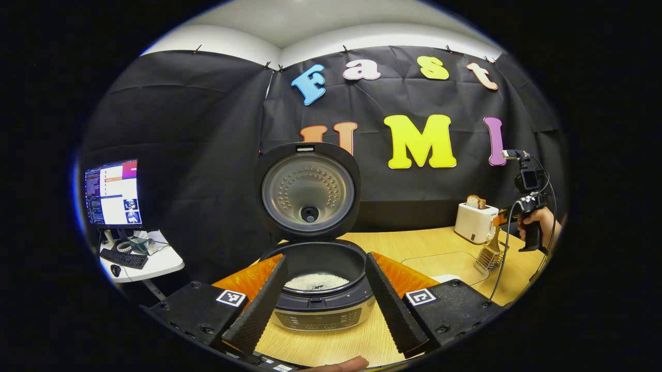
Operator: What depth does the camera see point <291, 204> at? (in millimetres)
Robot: 358 mm.
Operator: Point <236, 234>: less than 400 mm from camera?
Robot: No.
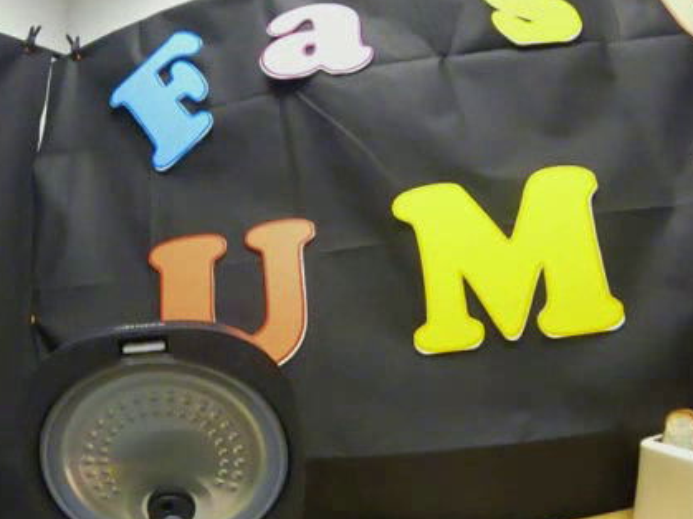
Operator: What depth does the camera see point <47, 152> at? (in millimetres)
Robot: 989 mm.
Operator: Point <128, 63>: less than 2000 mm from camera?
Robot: Yes.
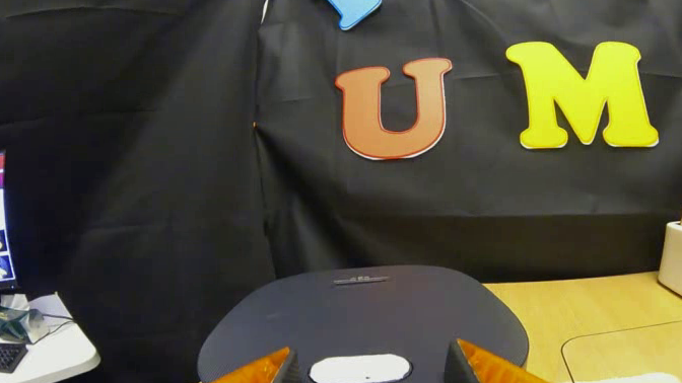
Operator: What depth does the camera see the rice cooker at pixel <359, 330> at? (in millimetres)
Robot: 188 mm.
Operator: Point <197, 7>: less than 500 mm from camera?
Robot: No.
